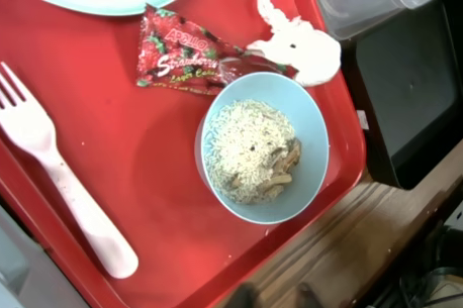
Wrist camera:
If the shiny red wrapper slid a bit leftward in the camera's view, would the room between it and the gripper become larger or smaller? Larger
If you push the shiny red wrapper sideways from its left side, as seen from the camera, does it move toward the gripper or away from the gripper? Toward the gripper
